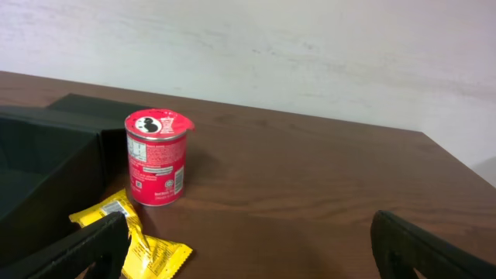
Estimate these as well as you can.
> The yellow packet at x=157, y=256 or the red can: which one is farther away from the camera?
The red can.
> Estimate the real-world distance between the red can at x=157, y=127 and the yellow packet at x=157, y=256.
~0.134 m.
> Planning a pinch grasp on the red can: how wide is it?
~0.062 m.
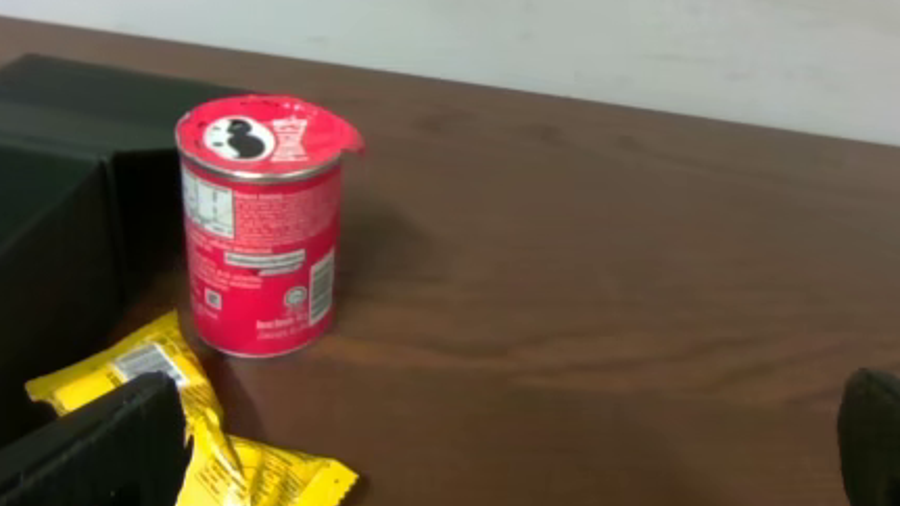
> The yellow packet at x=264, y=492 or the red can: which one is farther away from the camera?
The red can.
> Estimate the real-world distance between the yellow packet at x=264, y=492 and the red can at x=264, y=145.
~0.134 m.
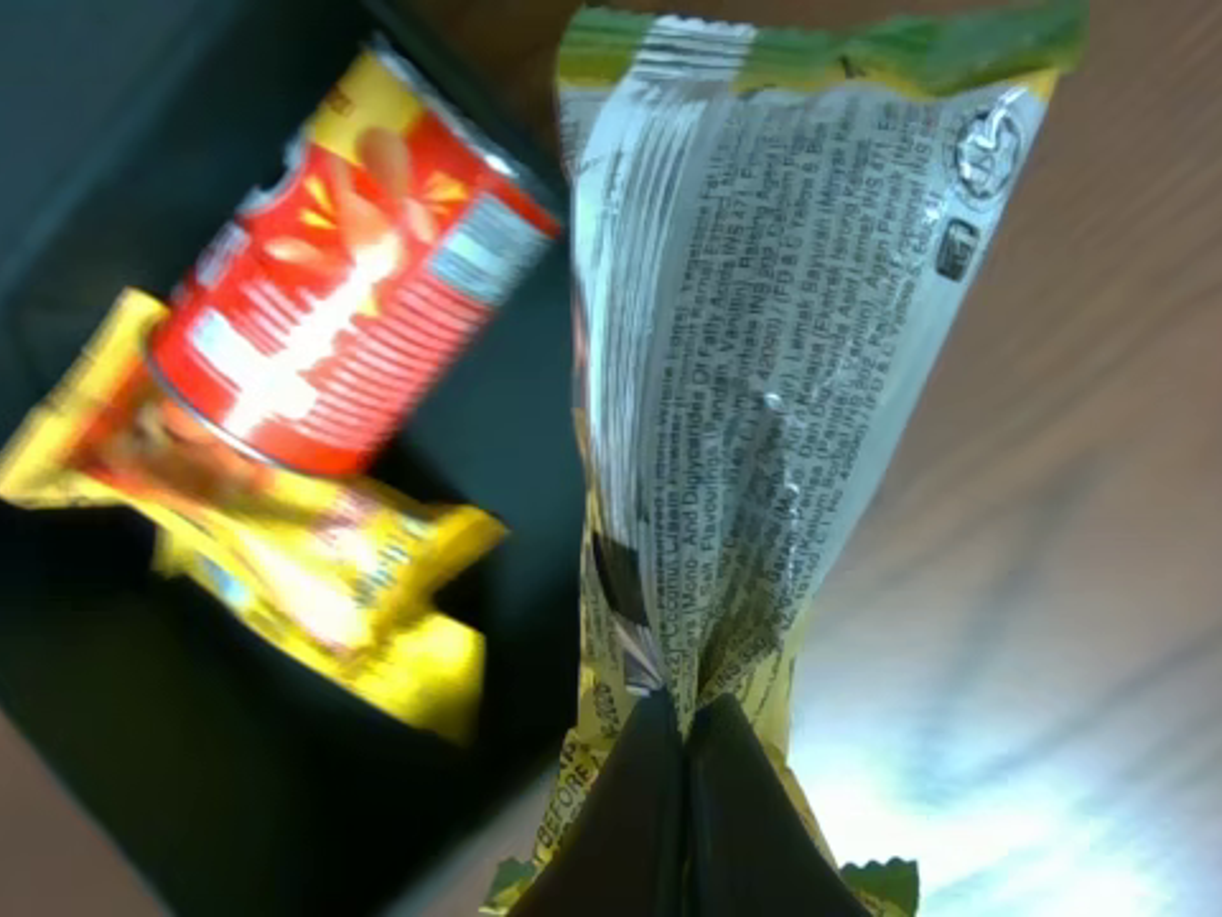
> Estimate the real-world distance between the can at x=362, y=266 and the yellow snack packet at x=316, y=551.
~0.079 m.
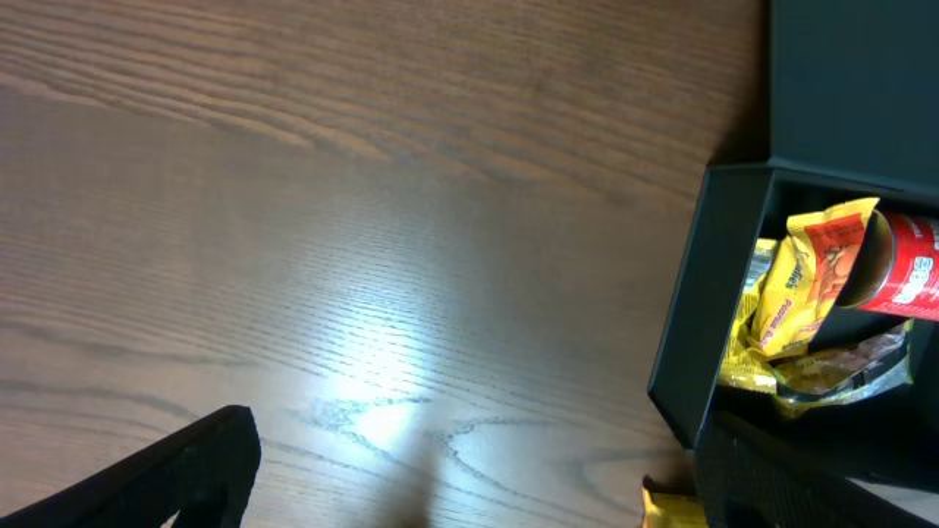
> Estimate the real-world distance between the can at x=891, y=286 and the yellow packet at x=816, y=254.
~0.044 m.
